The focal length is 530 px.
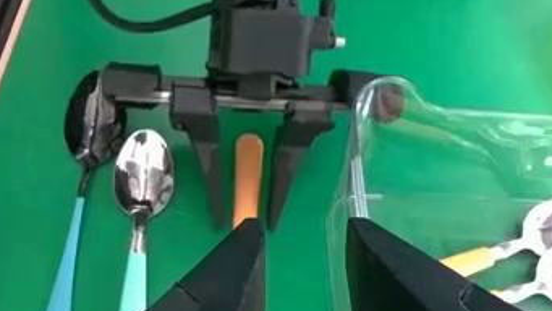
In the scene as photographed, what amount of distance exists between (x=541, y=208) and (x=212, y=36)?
249 millimetres

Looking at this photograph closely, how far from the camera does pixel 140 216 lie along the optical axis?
1.069 feet

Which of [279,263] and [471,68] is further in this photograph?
[471,68]

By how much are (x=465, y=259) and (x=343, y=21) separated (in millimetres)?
234

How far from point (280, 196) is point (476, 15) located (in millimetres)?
299

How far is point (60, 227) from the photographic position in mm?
320

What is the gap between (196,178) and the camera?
14.01 inches

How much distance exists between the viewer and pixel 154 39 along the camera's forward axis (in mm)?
421

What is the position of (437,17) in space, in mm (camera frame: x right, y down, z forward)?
(150, -129, 492)

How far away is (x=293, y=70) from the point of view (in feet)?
0.924

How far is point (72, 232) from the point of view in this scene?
0.314 metres

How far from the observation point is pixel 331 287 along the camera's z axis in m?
0.326

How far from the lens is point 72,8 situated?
427mm

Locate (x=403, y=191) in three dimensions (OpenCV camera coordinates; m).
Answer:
(0.089, 0.026, 0.373)

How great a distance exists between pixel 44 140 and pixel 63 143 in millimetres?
13

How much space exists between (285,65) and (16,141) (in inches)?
7.68

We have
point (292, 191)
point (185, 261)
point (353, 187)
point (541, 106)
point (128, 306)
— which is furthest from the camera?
point (541, 106)

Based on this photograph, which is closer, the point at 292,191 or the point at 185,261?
the point at 185,261

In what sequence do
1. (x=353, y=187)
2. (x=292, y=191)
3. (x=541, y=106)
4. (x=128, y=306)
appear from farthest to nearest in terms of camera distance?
(x=541, y=106) > (x=292, y=191) > (x=128, y=306) > (x=353, y=187)

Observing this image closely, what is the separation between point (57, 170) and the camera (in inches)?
13.44

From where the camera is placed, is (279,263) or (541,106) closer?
(279,263)

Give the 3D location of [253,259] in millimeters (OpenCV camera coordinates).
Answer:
(-4, 17, 85)

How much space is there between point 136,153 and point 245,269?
0.859 feet
